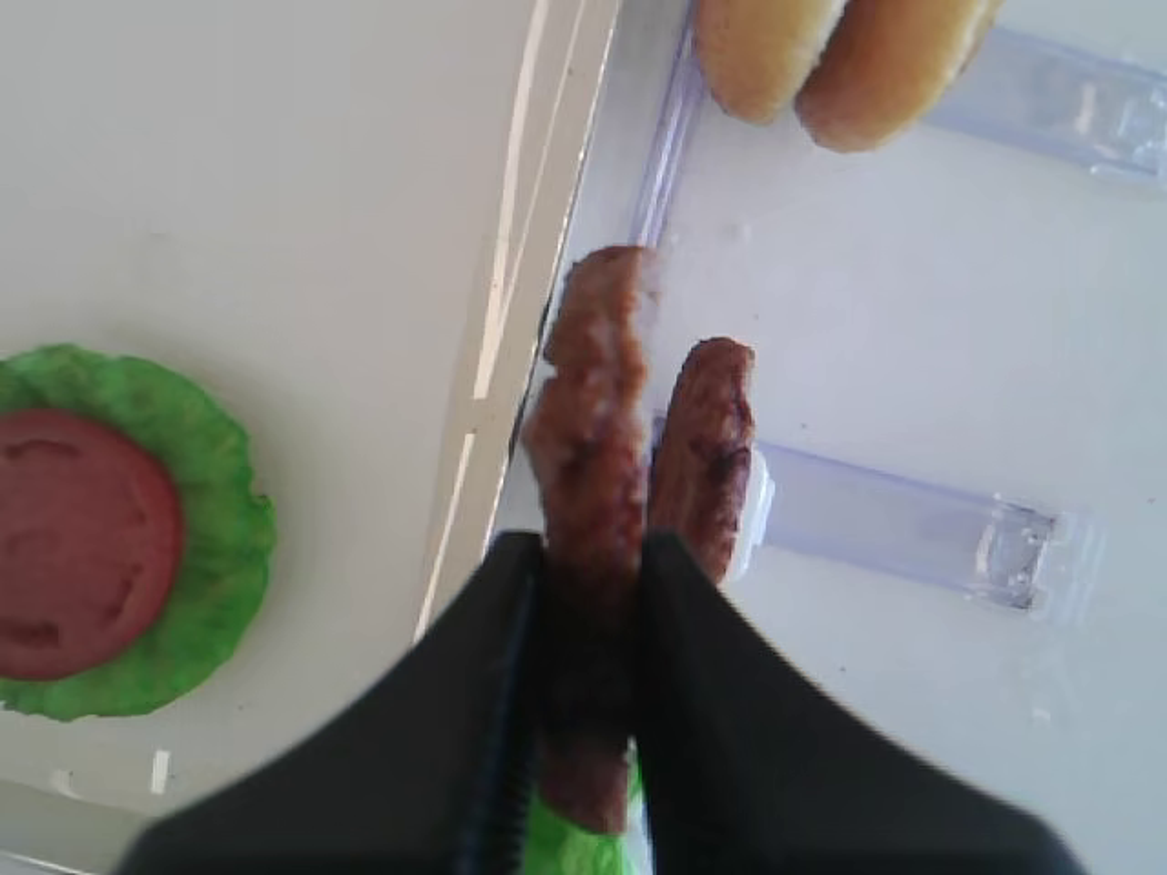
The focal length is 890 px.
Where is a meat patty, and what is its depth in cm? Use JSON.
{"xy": [586, 436], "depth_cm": 10.6}
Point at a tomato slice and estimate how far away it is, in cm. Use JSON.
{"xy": [92, 509], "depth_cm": 27.3}
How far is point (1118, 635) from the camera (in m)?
0.306
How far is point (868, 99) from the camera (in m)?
0.221
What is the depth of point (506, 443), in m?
0.299
